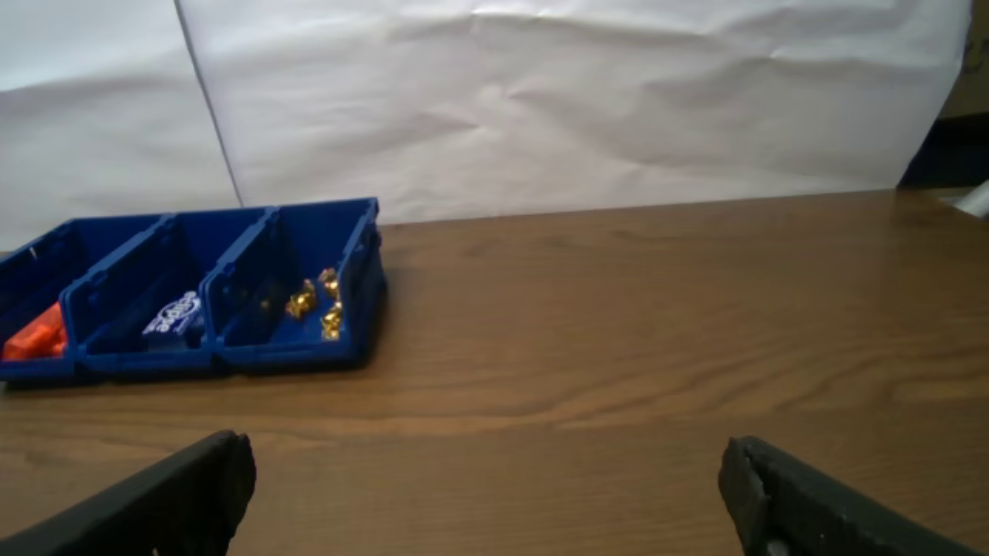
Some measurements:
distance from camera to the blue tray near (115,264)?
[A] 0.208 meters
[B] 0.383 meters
[B]

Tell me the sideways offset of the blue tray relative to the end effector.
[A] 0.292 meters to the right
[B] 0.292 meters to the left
[B]

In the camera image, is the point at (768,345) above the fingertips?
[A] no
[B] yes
[B]

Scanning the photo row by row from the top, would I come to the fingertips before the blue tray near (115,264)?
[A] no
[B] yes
[A]

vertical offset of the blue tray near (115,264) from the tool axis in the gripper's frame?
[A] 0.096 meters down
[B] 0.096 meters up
[A]

